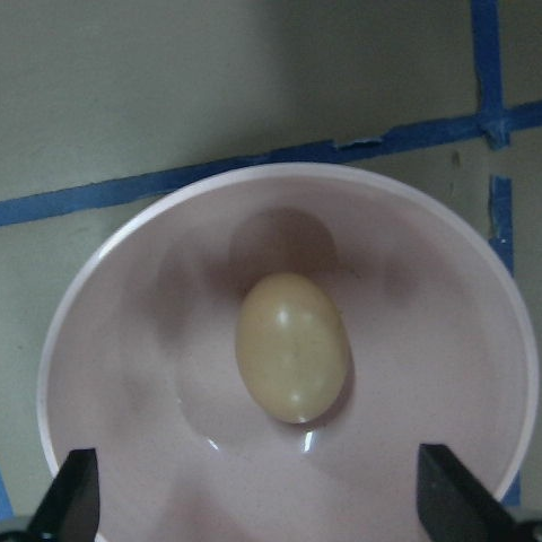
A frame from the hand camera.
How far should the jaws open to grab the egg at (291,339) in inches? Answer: Best guess: 1.6 in.
